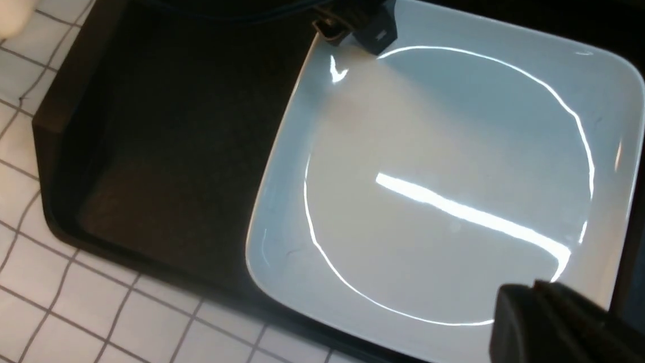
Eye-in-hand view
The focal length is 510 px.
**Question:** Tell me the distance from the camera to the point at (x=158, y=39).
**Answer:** 40.5 centimetres

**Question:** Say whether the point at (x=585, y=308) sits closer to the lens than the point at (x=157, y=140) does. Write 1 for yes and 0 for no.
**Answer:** 1

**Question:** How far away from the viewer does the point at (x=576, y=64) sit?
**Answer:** 35.9 centimetres

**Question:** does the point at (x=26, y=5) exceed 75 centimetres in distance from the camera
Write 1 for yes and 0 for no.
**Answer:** 0

